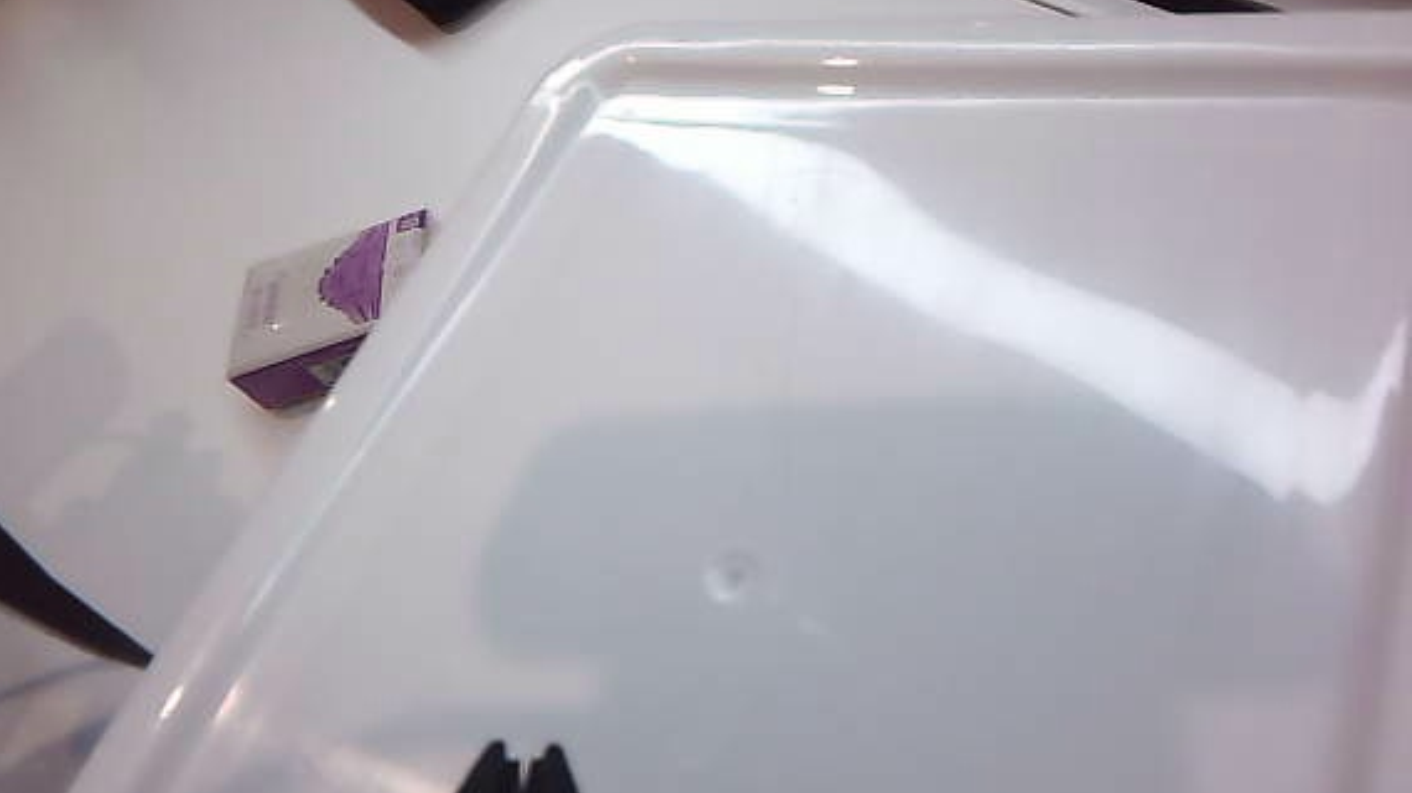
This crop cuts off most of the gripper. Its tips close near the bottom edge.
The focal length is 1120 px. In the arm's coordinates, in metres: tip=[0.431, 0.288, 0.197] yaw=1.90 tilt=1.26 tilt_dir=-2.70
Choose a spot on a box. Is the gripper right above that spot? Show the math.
Box: at (323, 308)
Where the gripper would land: below the image
Gap right in the image ≈ -0.157 m
Gap up in the image ≈ 0.223 m
Image right, in the arm's axes = (cos(yaw), sin(yaw)) = (cos(1.90), sin(1.90)) = (-0.323, 0.946)
Image up, in the arm's axes = (-sin(yaw), cos(yaw)) = (-0.946, -0.323)
Move = gap right * image right + gap up * image up = -0.157 * (-0.323, 0.946) + 0.223 * (-0.946, -0.323) = (-0.160, -0.221) m
New position = tip + move = (0.431, 0.288) + (-0.160, -0.221) = (0.271, 0.067) m
Distance to move = sqrt((-0.160)^2 + (-0.221)^2) = 0.273 m
Lined up (within 0.02 m)? 0.273 >= 0.02, so no
